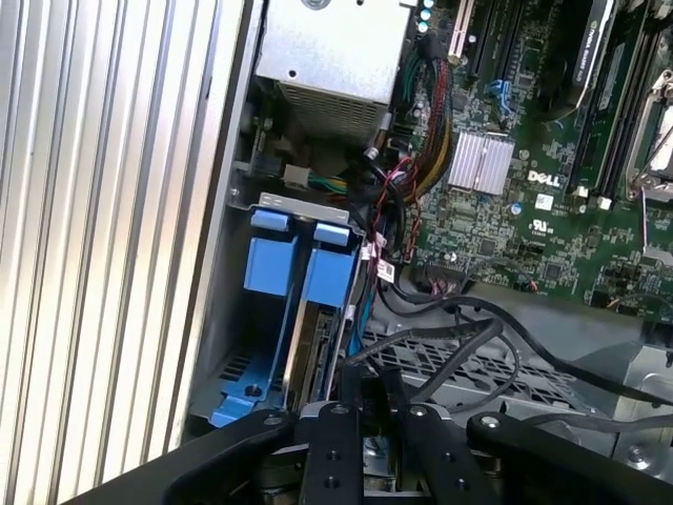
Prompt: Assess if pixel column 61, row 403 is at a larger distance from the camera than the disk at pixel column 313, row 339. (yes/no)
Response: Yes.

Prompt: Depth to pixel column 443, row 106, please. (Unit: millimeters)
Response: ~256 millimeters.

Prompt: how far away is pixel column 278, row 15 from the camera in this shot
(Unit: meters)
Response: ~0.18 meters.

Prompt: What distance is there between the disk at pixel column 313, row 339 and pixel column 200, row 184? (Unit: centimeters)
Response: ~21 centimeters.

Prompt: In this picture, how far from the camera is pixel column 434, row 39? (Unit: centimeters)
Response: ~26 centimeters.

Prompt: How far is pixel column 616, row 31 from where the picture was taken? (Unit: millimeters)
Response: ~307 millimeters.

